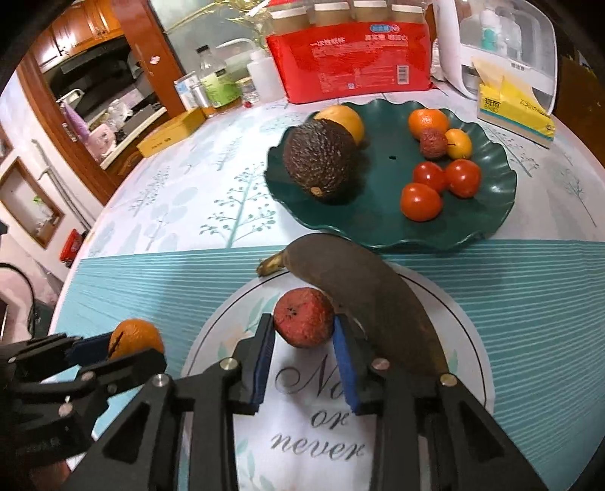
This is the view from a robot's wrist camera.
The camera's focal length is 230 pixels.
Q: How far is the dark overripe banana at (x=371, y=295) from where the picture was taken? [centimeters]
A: 10.9
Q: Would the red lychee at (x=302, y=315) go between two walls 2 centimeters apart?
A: no
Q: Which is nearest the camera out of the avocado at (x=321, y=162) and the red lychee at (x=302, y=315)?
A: red lychee
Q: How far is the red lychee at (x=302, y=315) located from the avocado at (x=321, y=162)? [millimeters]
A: 104
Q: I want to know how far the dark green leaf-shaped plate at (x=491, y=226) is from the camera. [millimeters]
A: 113
